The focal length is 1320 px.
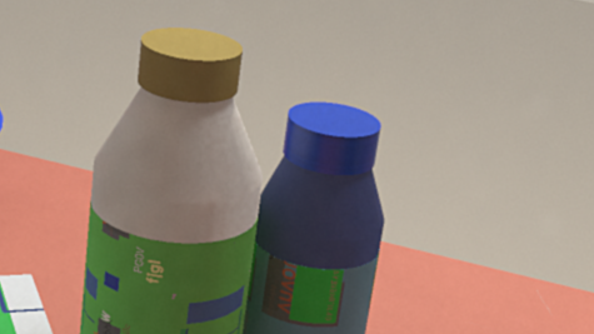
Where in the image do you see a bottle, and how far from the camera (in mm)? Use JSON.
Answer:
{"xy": [312, 274], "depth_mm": 417}

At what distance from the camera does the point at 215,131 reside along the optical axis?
0.387 metres

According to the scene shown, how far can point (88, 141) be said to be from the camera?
2939 mm

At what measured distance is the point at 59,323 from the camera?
1.601 ft

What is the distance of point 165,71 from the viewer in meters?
0.379

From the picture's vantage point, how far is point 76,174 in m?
0.613
